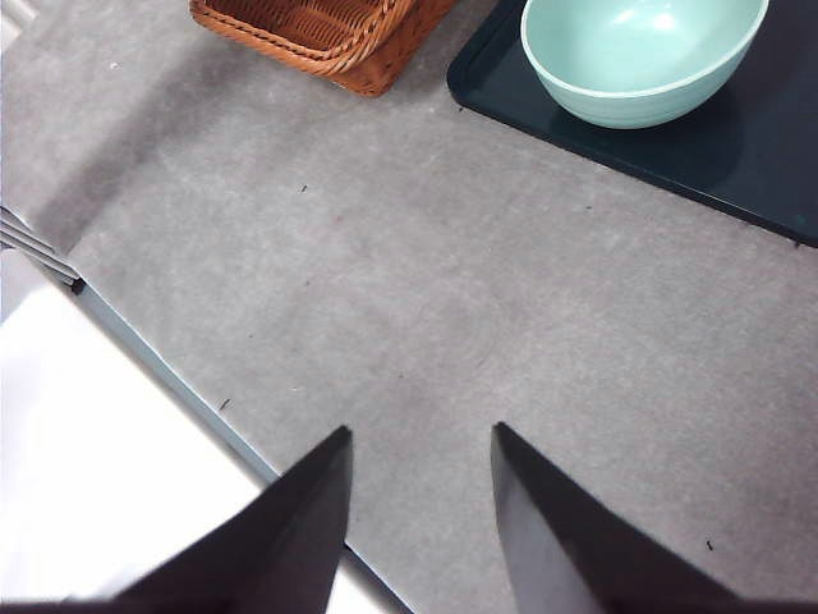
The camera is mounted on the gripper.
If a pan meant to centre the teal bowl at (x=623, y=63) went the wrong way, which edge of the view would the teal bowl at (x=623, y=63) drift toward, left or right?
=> right
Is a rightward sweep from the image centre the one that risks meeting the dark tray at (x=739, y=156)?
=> yes
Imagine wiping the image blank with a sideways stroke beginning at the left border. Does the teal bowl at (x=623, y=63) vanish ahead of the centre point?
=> no
